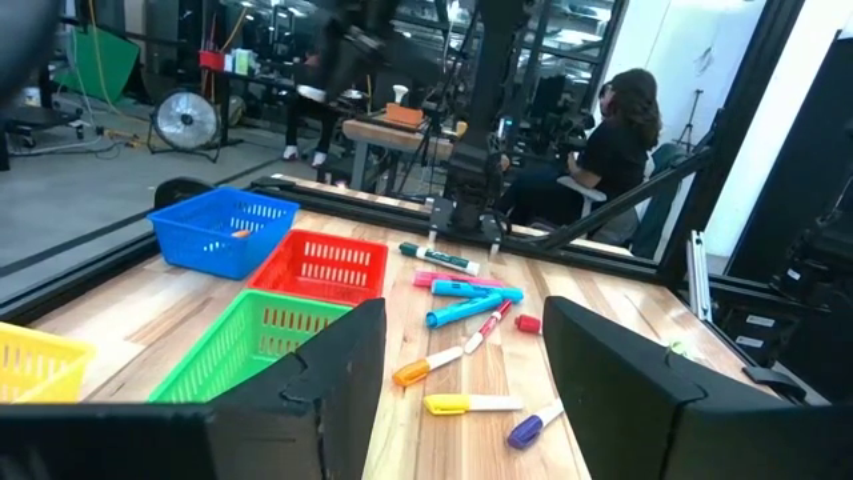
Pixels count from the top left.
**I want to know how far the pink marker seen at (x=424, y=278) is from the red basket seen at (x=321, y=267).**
133 mm

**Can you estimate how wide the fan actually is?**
529 mm

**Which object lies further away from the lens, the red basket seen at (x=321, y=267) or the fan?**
the fan

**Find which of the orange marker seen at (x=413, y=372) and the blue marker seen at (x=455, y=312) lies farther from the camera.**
the blue marker

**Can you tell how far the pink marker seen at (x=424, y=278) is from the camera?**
563 mm

